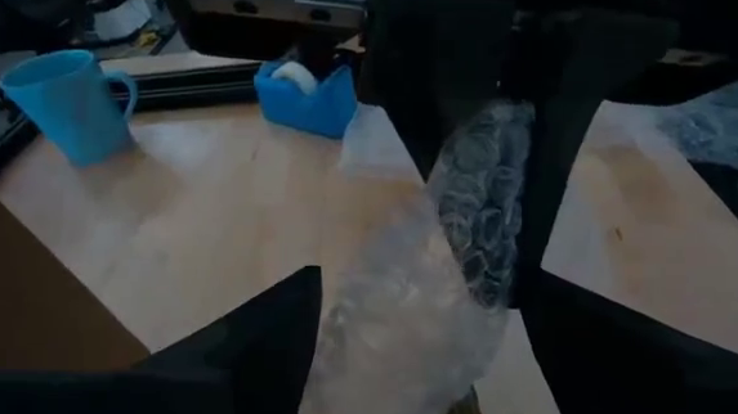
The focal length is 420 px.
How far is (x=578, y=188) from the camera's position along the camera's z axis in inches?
14.27

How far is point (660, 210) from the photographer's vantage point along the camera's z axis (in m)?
0.333

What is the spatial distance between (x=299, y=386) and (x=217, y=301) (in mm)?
246

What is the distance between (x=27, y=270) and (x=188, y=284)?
15.5 centimetres

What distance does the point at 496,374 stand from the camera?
24.9 centimetres

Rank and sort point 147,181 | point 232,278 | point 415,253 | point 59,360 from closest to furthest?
point 415,253 → point 59,360 → point 232,278 → point 147,181

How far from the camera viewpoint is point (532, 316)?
0.098 metres

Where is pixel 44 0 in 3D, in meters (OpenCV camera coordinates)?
(-1.657, -1.055, 2.174)

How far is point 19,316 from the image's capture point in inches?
6.72

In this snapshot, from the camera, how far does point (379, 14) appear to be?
107 mm

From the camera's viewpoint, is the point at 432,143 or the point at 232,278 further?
the point at 232,278

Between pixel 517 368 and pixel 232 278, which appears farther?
pixel 232 278

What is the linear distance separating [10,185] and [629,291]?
0.599 m

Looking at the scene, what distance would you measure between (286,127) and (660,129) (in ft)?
1.287

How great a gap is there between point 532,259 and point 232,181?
1.170 feet

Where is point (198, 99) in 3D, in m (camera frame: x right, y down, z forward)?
(-0.214, -0.136, 0.533)

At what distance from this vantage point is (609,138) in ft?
1.339

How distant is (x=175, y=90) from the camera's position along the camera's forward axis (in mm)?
535

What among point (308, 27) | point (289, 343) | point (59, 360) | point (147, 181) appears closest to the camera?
point (289, 343)

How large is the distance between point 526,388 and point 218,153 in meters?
0.372

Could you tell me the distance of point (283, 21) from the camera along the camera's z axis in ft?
0.446

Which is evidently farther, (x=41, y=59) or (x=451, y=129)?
(x=41, y=59)

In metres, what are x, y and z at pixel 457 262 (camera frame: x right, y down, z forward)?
(0.022, 0.014, 0.105)
